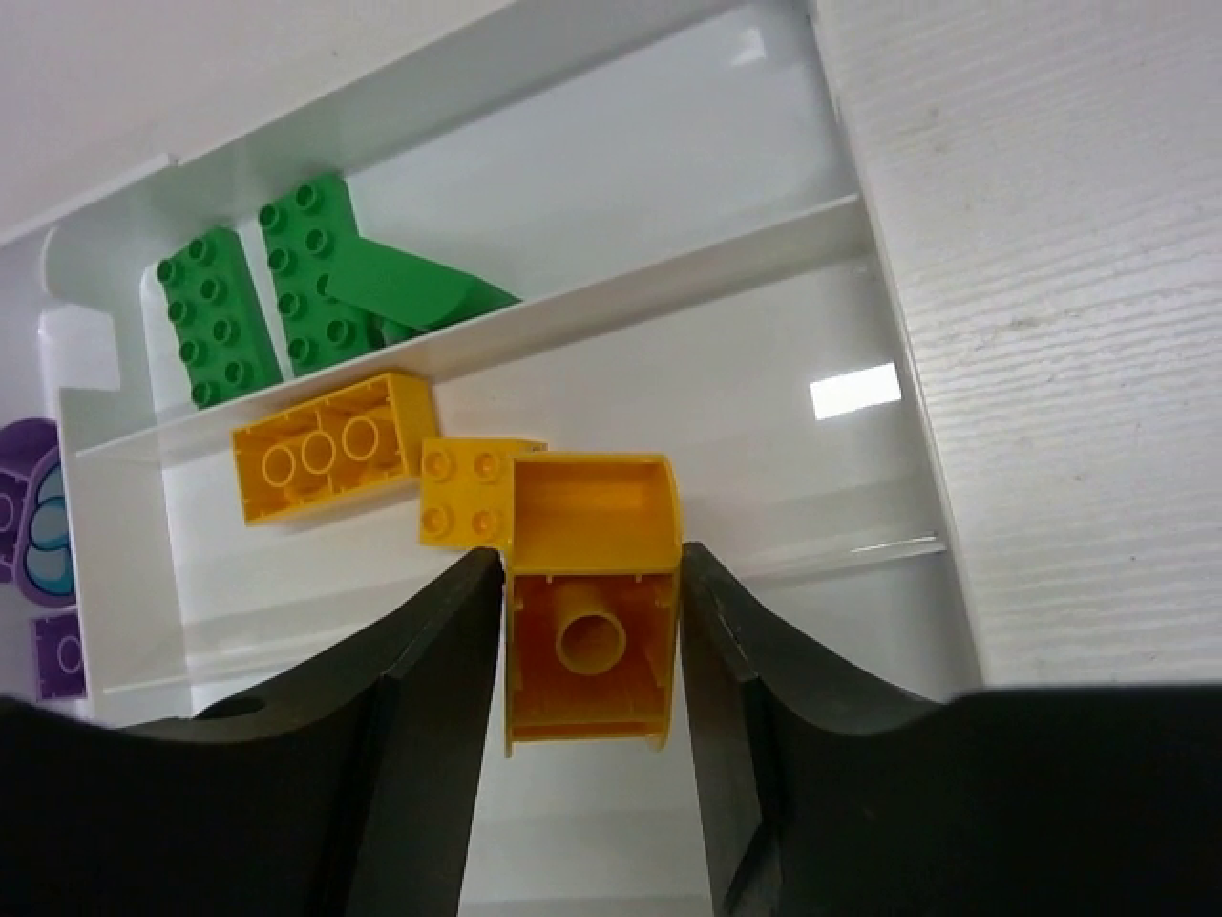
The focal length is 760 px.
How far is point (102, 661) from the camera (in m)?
0.243
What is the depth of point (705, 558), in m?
0.132
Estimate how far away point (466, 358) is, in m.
0.222
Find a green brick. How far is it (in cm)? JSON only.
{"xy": [226, 354], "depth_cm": 25.7}
